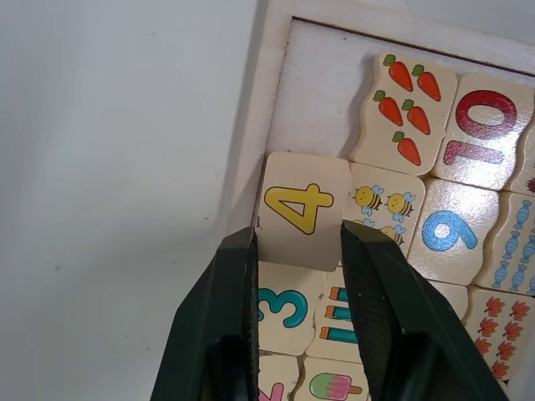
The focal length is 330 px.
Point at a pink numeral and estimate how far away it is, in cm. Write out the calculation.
Pixel: (456, 148)
Opposite edges: (445, 152), (501, 152)
Size in pixels = 501 − 445 = 56 px
Actual size ≈ 1.9 cm
Distance from the camera = focal length × actual size ÷ size in pixels = 330 × 1.9 ÷ 56 = 11.2 cm
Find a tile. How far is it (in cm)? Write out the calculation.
Pixel: (305, 187)
Opposite edges: (295, 264), (310, 155)
Size in pixels = √((310 − 295)² + (264 − 155)²) = 110 px
Actual size ≈ 3.4 cm
Distance from the camera = focal length × actual size ÷ size in pixels = 330 × 3.4 ÷ 110 = 10.2 cm
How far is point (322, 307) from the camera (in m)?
0.115
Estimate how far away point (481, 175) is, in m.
0.111
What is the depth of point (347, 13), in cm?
10.2
